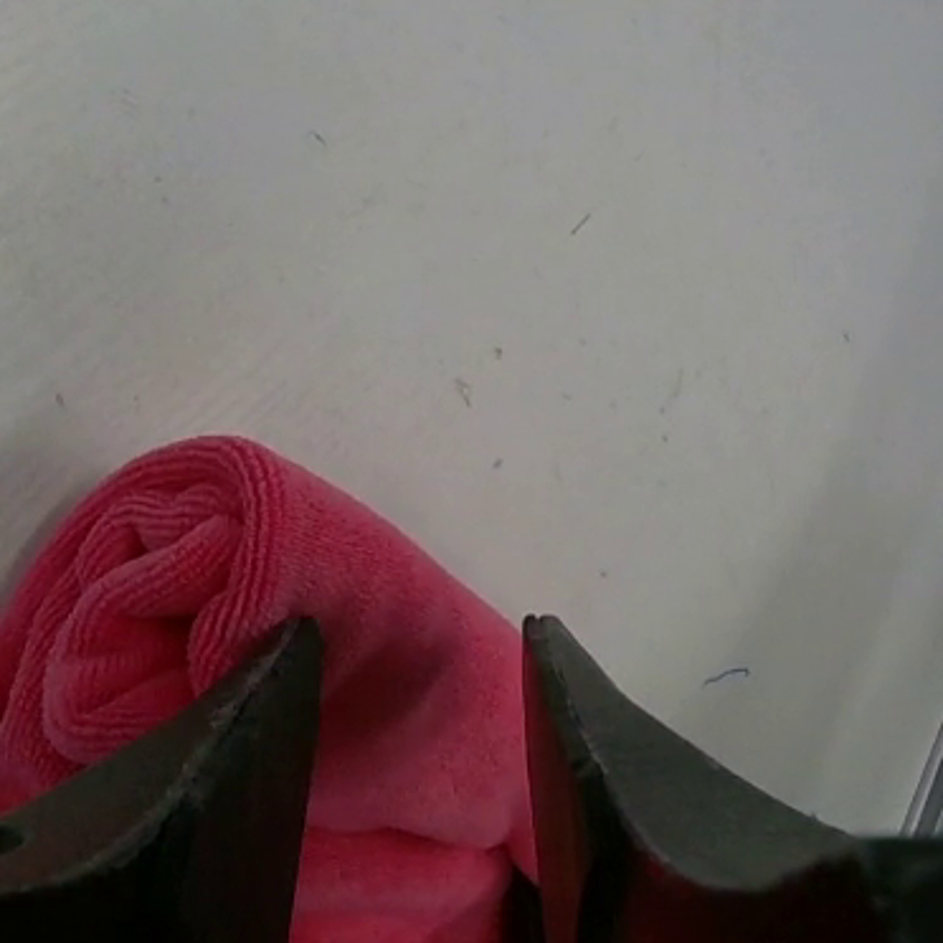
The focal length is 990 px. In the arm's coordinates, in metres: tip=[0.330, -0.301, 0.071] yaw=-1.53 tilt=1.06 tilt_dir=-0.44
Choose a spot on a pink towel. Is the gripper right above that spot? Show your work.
Pink towel: at (211, 543)
Spot straight below the gripper: (402, 624)
Gap right in the image ≈ -0.027 m
Gap up in the image ≈ 0.013 m
Image right, in the arm's axes = (cos(yaw), sin(yaw)) = (cos(-1.53), sin(-1.53)) = (0.041, -0.999)
Image up, in the arm's axes = (-sin(yaw), cos(yaw)) = (0.999, 0.041)
Move = gap right × image right + gap up × image up = -0.027 × (0.041, -0.999) + 0.013 × (0.999, 0.041) = (0.012, 0.028) m
Target = tip + move = (0.330, -0.301) + (0.012, 0.028) = (0.342, -0.273) m
Distance to move = √(0.012² + 0.028²) = 0.030 m
Lined up (within 0.02 m)? 0.030 ≥ 0.02, so no
